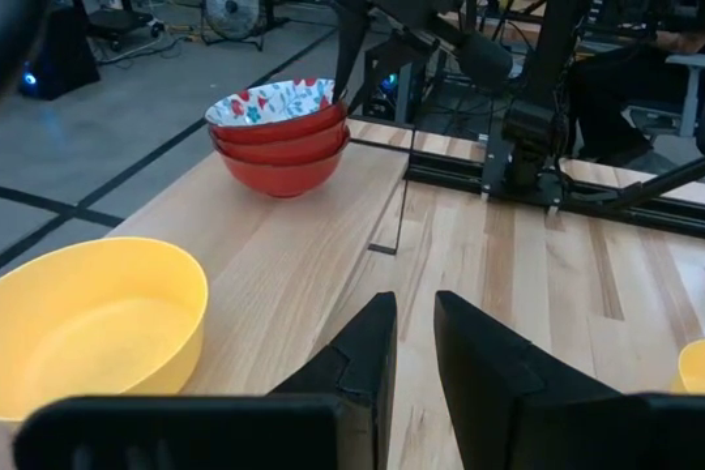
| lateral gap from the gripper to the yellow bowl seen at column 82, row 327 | 19.1 centimetres left |
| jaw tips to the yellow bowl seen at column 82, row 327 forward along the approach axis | 12.3 centimetres |
